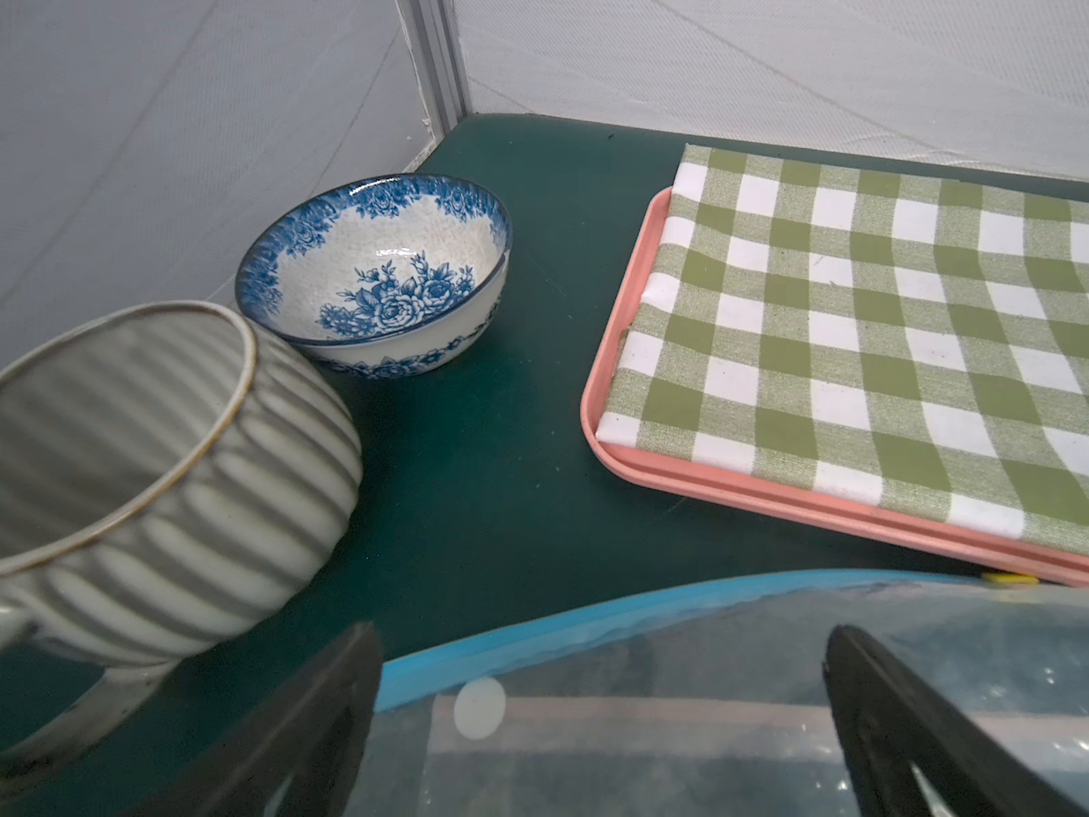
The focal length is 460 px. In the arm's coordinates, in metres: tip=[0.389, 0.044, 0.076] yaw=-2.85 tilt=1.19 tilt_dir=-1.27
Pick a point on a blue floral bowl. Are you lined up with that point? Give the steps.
Blue floral bowl: pixel (376, 276)
Spot straight below the gripper: (609, 708)
Gap right in the image: about -0.125 m
Gap up in the image: about 0.185 m
Image right, in the arm's axes = (cos(yaw), sin(yaw)) = (cos(-2.85), sin(-2.85)) = (-0.958, -0.287)
Image up, in the arm's axes = (-sin(yaw), cos(yaw)) = (0.287, -0.958)
Move = gap right * image right + gap up * image up = -0.125 * (-0.958, -0.287) + 0.185 * (0.287, -0.958) = (0.173, -0.141) m
Target = tip + move = (0.389, 0.044) + (0.173, -0.141) = (0.562, -0.097) m
Distance to move = sqrt(0.173^2 + (-0.141)^2) = 0.223 m
Lined up (within 0.02 m)? 0.223 >= 0.02, so no
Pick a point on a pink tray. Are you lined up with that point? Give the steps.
Pink tray: pixel (736, 487)
Spot straight below the gripper: (609, 708)
Gap right in the image: about 0.049 m
Gap up in the image: about 0.065 m
Image right, in the arm's axes = (cos(yaw), sin(yaw)) = (cos(-2.85), sin(-2.85)) = (-0.958, -0.287)
Image up, in the arm's axes = (-sin(yaw), cos(yaw)) = (0.287, -0.958)
Move = gap right * image right + gap up * image up = 0.049 * (-0.958, -0.287) + 0.065 * (0.287, -0.958) = (-0.028, -0.076) m
Target = tip + move = (0.389, 0.044) + (-0.028, -0.076) = (0.361, -0.032) m
Distance to move = sqrt((-0.028)^2 + (-0.076)^2) = 0.081 m
Lined up (within 0.02 m)? 0.081 >= 0.02, so no
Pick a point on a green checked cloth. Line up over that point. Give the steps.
Green checked cloth: pixel (949, 340)
Spot straight below the gripper: (609, 708)
Gap right in the image: about 0.163 m
Gap up in the image: about 0.137 m
Image right, in the arm's axes = (cos(yaw), sin(yaw)) = (cos(-2.85), sin(-2.85)) = (-0.958, -0.287)
Image up, in the arm's axes = (-sin(yaw), cos(yaw)) = (0.287, -0.958)
Move = gap right * image right + gap up * image up = 0.163 * (-0.958, -0.287) + 0.137 * (0.287, -0.958) = (-0.117, -0.178) m
Target = tip + move = (0.389, 0.044) + (-0.117, -0.178) = (0.272, -0.134) m
Distance to move = sqrt((-0.117)^2 + (-0.178)^2) = 0.213 m
Lined up already (within 0.02 m)? 0.213 >= 0.02, so no
